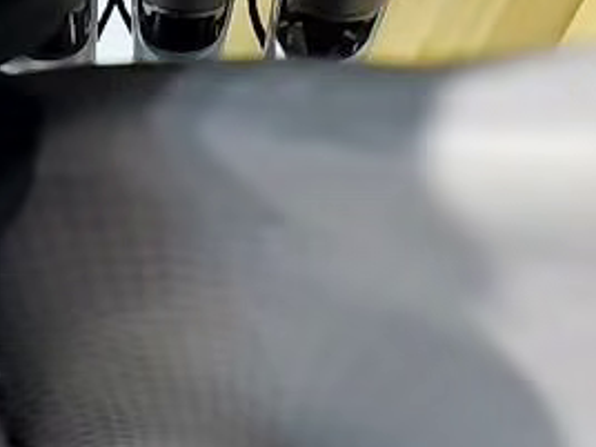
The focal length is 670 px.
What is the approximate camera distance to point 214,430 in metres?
0.084

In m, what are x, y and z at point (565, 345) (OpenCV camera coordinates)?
(0.026, 0.012, 0.077)

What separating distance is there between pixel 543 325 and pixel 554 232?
0.43 inches

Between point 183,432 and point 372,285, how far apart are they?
0.031 meters

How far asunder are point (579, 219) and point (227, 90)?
0.035 m

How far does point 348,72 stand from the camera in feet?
0.239

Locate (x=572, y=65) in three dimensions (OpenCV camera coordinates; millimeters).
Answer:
(25, -15, 72)

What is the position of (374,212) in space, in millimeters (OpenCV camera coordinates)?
(7, -1, 72)

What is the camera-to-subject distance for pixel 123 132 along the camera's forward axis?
0.222ft

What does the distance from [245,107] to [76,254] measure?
2.4 cm

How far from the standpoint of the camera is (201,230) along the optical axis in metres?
0.072

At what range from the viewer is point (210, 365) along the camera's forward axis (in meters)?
0.079

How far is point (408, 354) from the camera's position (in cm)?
7.8

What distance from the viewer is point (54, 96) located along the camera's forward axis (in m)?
0.069

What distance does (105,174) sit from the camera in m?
0.068

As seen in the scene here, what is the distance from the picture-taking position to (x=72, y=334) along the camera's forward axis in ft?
0.242

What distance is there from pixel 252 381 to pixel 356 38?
0.060 m
